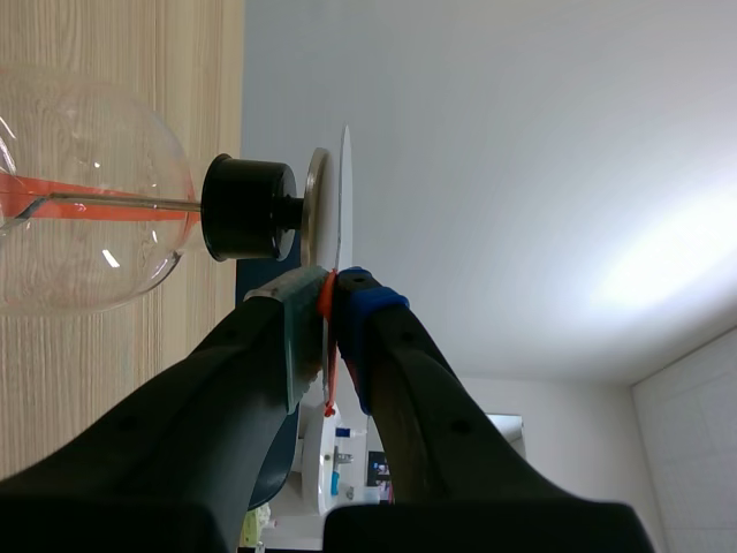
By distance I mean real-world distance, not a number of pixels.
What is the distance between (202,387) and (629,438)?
123.64 inches

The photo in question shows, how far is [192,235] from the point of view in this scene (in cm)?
16.5

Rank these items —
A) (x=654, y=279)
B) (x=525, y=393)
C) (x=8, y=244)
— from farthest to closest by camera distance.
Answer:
(x=525, y=393)
(x=654, y=279)
(x=8, y=244)

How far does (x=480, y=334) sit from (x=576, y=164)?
118.4 cm

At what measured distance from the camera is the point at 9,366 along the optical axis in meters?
0.216

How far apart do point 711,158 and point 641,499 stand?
2083 millimetres

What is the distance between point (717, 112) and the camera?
3.693 ft

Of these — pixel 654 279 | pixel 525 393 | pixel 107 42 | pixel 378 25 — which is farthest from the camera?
pixel 525 393

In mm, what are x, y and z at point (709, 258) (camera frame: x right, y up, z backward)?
(1227, 56, -1631)

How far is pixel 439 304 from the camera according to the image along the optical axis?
6.734 feet

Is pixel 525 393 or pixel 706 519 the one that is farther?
pixel 525 393

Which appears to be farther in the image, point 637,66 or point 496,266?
point 496,266

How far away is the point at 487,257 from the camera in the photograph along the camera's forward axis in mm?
1720

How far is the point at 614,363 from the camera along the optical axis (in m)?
2.504

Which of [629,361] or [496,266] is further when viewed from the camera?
[629,361]

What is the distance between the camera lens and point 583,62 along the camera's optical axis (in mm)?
1035

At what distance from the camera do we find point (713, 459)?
2118mm

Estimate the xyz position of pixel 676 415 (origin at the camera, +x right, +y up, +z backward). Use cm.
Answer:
(161.1, -75.6, -237.9)

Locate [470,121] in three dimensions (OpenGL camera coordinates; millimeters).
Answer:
(252, 404, -1191)

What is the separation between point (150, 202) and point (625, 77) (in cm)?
121.7

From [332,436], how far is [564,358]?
135.7 centimetres

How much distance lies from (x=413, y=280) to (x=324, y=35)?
1.084m

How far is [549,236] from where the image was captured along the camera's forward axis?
1.593 m
